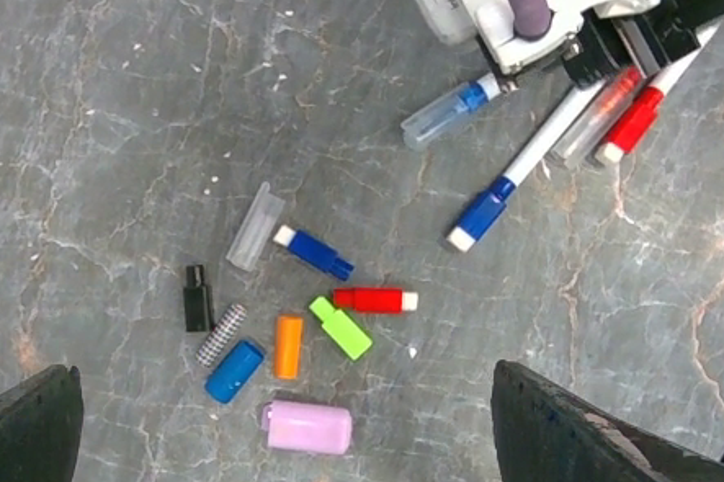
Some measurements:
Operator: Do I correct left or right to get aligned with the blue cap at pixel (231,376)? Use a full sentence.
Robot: With respect to the fingers, the blue cap at pixel (231,376) is located on the left.
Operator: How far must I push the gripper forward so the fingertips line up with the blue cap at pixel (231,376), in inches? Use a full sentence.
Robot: Along the gripper's pointing direction, the blue cap at pixel (231,376) lies ahead of the fingertips by 4.3in.
